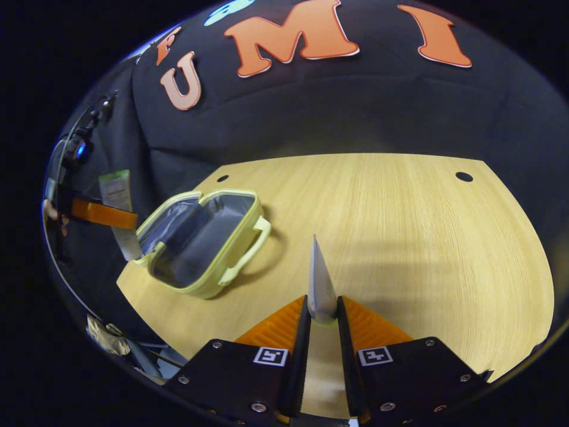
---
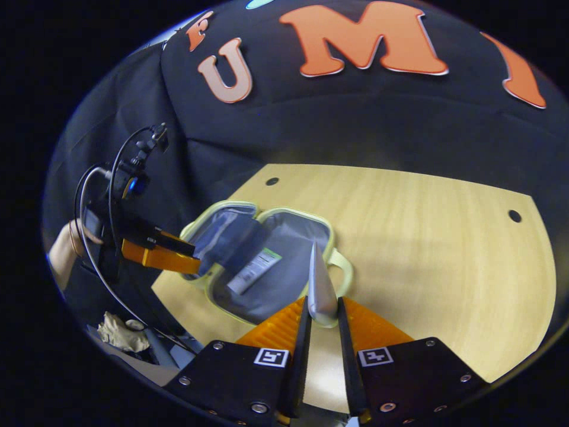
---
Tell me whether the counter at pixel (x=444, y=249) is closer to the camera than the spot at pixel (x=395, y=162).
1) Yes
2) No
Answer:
1
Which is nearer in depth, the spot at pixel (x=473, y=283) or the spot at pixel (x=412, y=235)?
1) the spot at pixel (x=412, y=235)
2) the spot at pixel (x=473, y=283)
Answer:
2
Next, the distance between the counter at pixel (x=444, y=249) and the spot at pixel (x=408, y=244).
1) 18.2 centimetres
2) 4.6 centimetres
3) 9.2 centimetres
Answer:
3
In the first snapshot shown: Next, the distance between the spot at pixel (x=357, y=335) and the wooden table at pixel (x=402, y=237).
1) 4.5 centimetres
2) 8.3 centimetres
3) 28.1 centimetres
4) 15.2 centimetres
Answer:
3
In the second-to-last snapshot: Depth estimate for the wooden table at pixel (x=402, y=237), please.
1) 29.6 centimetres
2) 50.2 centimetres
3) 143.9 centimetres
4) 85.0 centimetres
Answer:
1
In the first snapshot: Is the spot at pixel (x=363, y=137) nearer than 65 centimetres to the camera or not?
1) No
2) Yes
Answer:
2
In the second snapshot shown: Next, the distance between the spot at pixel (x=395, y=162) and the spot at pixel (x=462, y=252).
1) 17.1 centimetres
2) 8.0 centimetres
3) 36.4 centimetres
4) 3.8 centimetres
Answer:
3
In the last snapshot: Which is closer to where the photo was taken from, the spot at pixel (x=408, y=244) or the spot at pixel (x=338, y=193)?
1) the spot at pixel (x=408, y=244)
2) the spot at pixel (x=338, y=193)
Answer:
1
